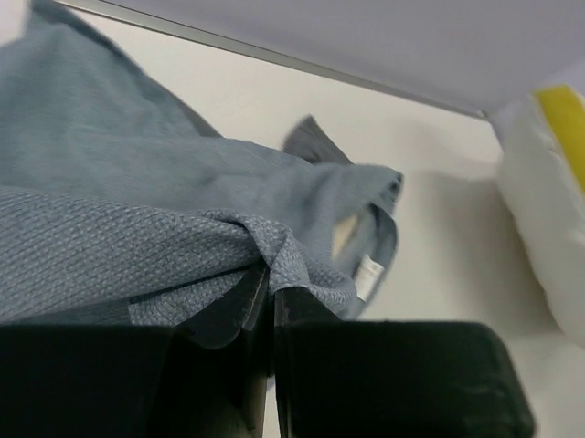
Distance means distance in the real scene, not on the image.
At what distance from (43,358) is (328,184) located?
1.380ft

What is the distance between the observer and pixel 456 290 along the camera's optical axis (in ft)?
1.792

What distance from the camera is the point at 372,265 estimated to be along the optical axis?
435 millimetres

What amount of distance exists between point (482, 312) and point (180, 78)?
0.555 meters

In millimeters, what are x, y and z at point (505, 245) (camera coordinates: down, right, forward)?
(38, 407, 666)

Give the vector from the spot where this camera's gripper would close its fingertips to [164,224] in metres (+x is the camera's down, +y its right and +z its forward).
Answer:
(-0.017, -0.048, 0.005)

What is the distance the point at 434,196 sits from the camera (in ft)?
1.994

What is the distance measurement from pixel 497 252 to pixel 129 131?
2.066ft

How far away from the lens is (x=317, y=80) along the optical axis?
0.566 meters

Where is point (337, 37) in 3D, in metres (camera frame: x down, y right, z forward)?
(-0.287, 0.075, 0.543)

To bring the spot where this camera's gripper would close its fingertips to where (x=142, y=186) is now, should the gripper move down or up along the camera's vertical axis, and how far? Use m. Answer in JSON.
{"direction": "up", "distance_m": 0.054}

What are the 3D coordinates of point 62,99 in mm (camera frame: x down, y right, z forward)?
(-124, -224, 350)

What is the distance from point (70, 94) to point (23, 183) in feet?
0.379

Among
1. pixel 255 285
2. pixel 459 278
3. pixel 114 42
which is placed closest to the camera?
pixel 255 285

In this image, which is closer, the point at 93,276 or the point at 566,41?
the point at 93,276

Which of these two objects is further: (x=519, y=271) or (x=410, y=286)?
(x=519, y=271)

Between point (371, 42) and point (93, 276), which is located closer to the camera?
point (93, 276)

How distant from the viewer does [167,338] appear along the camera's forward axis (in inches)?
1.34

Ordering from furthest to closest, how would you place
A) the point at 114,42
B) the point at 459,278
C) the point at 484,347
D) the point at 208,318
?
the point at 459,278 → the point at 114,42 → the point at 208,318 → the point at 484,347

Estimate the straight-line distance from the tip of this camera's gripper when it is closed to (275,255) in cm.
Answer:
1.9

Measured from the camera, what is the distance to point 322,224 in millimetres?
394

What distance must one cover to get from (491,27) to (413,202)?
0.312 metres

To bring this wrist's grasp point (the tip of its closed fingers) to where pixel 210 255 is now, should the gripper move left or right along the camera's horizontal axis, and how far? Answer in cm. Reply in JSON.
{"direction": "left", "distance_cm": 2.8}

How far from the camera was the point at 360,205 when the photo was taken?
1.436ft

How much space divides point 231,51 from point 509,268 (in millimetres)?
599

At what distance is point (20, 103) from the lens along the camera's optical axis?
32.6 centimetres

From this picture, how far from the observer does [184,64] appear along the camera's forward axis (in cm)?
44.5
